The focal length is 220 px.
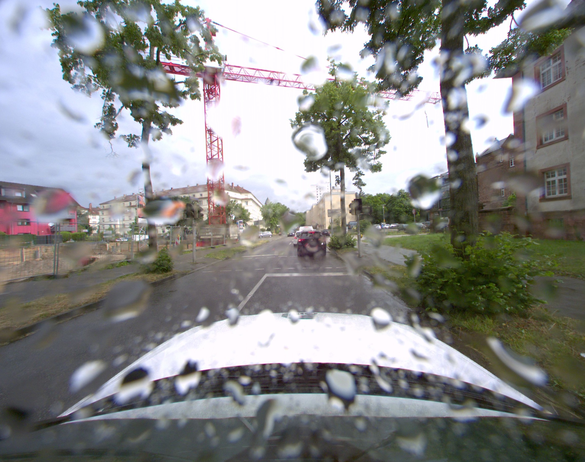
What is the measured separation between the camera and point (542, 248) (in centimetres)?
821

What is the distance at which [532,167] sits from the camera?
1413cm

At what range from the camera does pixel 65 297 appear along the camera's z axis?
526 cm

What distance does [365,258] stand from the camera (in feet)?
34.7

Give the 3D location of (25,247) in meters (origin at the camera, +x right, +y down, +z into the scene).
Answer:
(-44.07, 2.90, 35.61)

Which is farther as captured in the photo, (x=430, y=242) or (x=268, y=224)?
(x=268, y=224)

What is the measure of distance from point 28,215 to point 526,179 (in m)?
75.2

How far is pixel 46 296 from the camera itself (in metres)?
5.34

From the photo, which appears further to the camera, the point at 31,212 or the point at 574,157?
the point at 31,212

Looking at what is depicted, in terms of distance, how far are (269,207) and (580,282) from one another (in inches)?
2632

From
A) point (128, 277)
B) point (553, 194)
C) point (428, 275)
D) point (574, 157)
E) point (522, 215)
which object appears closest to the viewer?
point (428, 275)

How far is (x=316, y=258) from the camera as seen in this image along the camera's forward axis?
1270 cm

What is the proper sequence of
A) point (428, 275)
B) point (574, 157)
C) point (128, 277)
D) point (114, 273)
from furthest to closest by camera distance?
point (574, 157) → point (114, 273) → point (128, 277) → point (428, 275)

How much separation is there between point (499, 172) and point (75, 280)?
2787 inches

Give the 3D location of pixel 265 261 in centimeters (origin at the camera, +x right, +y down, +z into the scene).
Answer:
(-161, 163, 1145)

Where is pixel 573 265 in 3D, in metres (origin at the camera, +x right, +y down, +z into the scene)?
(6.98, 0.90, 5.52)

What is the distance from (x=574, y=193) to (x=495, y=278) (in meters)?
15.2

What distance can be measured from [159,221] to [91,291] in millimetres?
13698

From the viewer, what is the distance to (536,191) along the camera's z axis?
14.0 m

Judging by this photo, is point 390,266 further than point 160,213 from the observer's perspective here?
No

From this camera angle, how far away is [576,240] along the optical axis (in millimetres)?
10715

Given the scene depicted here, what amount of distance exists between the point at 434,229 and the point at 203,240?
102ft

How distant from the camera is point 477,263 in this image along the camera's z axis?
11.7ft
